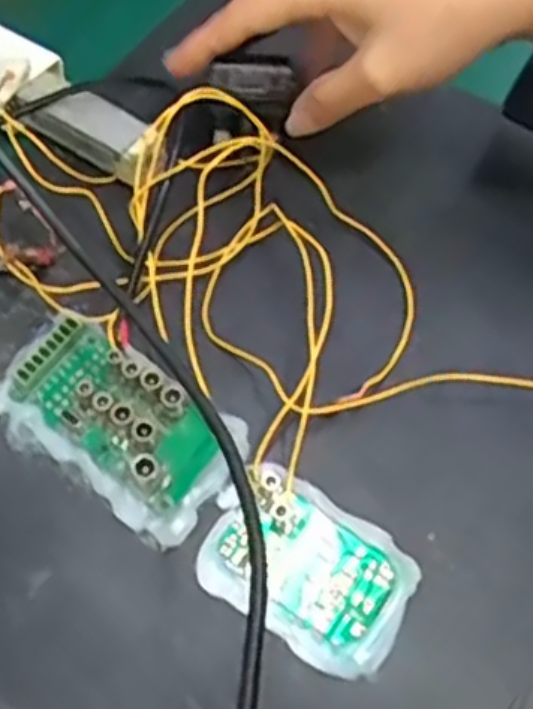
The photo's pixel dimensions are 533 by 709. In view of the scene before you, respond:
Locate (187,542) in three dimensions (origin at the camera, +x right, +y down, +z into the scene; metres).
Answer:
(-0.028, 0.064, 0.322)

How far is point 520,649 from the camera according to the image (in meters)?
0.32

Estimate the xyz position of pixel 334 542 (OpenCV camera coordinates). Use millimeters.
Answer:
(23, 63, 322)

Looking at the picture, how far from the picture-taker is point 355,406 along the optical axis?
340mm

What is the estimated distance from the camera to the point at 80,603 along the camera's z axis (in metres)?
0.31

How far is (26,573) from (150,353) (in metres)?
0.09

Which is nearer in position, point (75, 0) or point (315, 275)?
point (315, 275)

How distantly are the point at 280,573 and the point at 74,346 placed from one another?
114 mm

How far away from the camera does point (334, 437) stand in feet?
1.11

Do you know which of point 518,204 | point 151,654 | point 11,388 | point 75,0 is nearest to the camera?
point 151,654

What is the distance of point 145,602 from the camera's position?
313mm

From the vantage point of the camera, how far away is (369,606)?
31.3 centimetres

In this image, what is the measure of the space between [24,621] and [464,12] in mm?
259

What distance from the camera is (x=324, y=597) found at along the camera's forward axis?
31.4cm

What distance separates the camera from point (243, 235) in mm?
372

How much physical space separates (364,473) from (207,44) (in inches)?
7.09

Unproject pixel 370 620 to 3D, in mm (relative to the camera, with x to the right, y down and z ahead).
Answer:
(34, 86, 311)

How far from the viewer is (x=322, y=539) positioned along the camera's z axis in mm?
322

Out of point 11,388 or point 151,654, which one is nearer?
point 151,654

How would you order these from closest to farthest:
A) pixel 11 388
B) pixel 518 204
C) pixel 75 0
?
pixel 11 388 < pixel 518 204 < pixel 75 0

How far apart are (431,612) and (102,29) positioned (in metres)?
0.58

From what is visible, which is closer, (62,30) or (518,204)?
(518,204)

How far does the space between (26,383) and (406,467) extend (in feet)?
0.47
